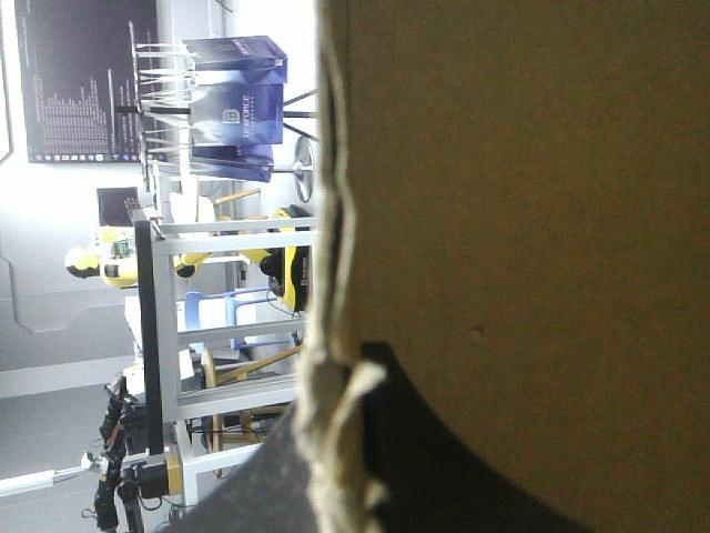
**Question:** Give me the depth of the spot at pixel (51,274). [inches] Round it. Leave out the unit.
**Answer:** 202

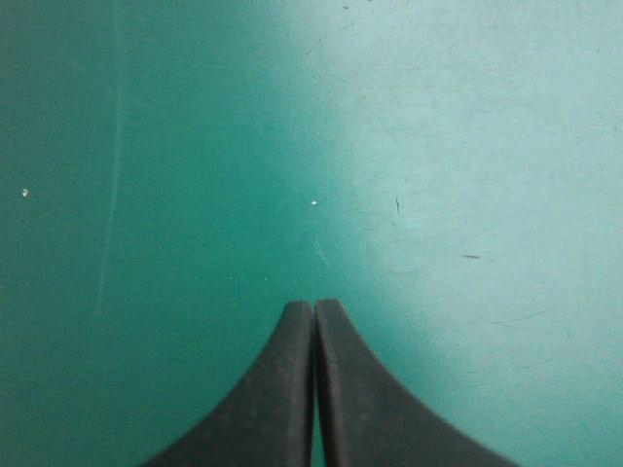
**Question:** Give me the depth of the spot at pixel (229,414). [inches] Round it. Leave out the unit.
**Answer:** 3

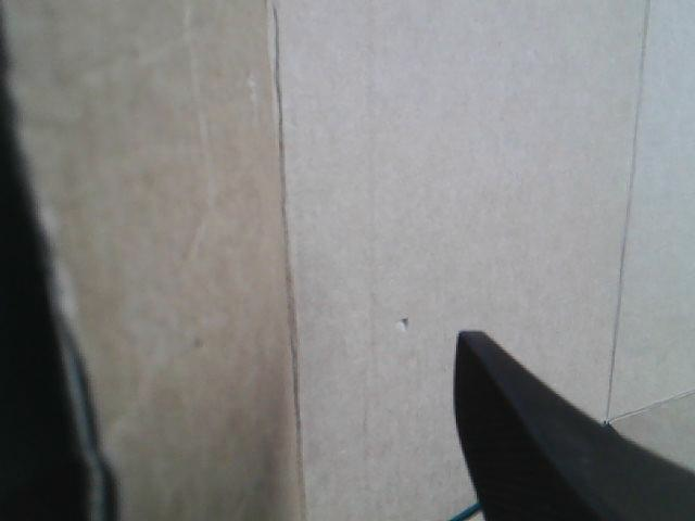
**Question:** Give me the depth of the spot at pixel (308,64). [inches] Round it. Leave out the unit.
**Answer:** 6

